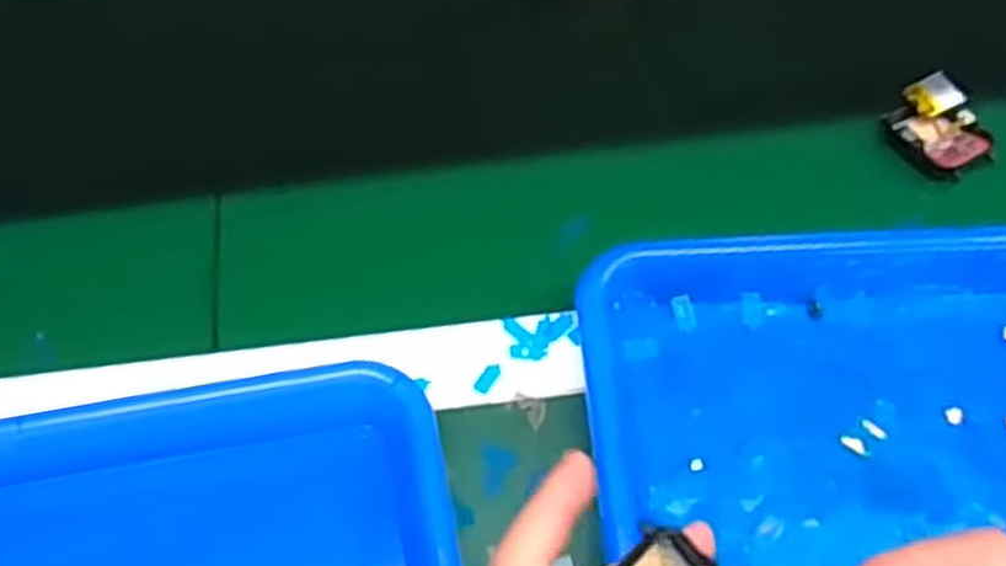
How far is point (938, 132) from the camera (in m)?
0.474
